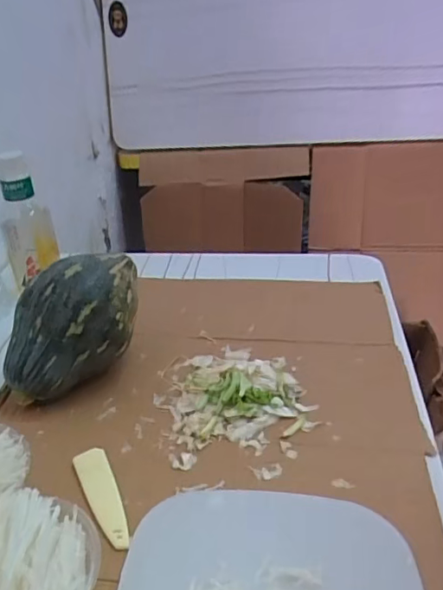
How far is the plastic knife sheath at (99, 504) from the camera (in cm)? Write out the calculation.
Endpoints: (86, 451), (123, 550)
Physical size: about 9.1 cm
Apparent size = sqrt((123 - 86)^2 + (550 - 451)^2) = 106 px
Focal length: about 520 px
Distance from the camera = focal length * physical size / apparent size = 520 * 9.1 / 106 = 44.6 cm
